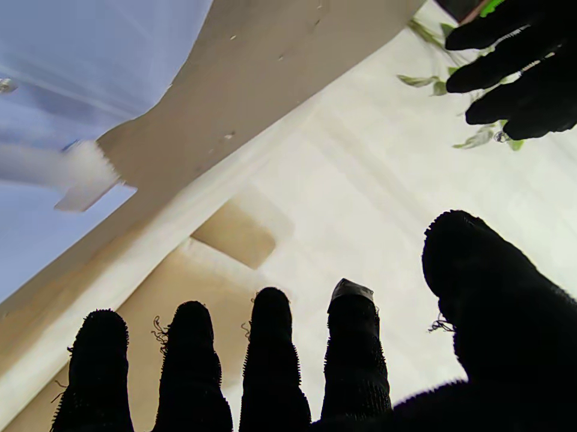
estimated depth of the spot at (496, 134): 0.83 metres.
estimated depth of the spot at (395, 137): 0.72 metres.
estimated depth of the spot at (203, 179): 0.55 metres.
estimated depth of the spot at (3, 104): 0.15 metres.
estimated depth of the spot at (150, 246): 0.51 metres.
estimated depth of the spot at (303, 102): 0.65 metres.
